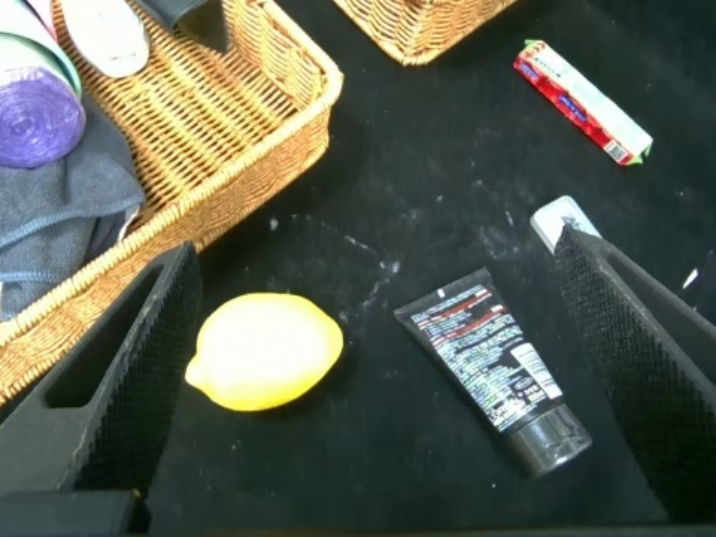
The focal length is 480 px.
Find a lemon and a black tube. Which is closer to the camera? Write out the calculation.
Lemon: pixel (269, 336), depth ≈ 26.0 cm
Black tube: pixel (461, 322), depth ≈ 31.7 cm
Compare the depths: 26.0 < 31.7
Closer to the camera: lemon
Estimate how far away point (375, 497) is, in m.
0.289
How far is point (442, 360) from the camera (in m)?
0.305
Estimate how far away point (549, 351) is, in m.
0.335
